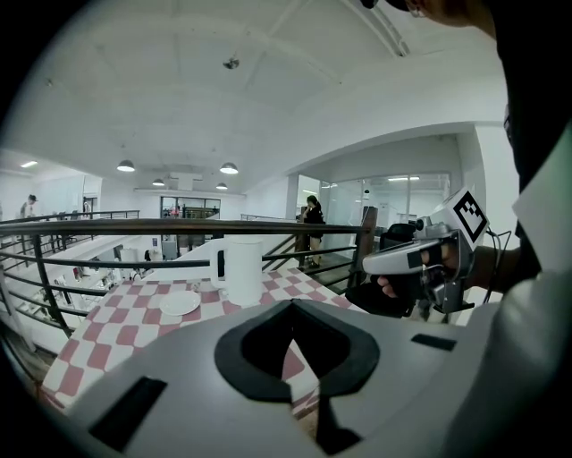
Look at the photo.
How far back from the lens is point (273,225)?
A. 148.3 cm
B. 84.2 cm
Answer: B
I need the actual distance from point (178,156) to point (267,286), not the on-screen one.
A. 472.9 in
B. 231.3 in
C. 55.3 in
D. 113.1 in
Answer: B
